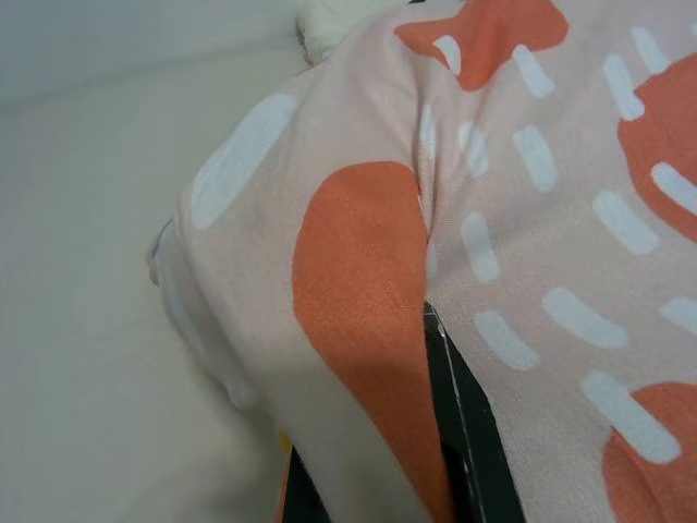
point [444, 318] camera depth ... 10.0 cm
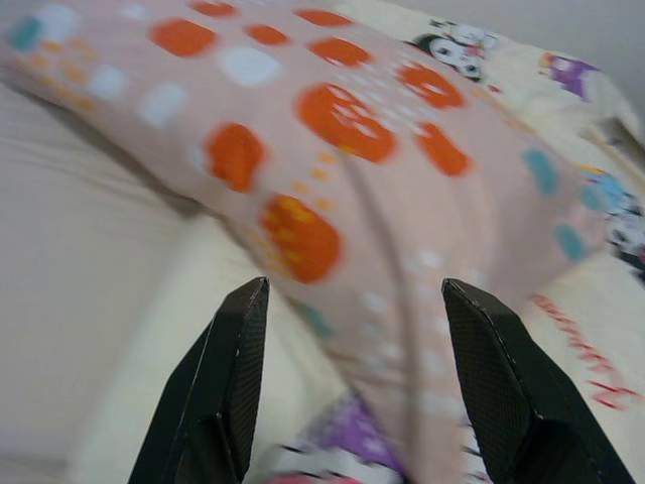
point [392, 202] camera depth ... 29.3 cm
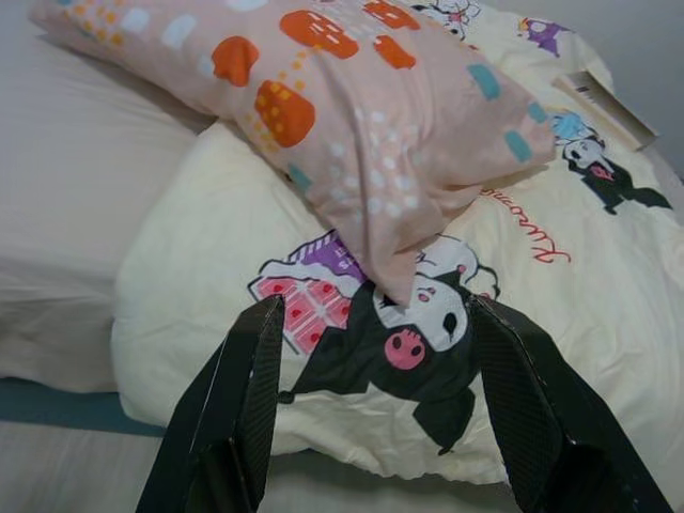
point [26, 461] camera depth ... 72.9 cm
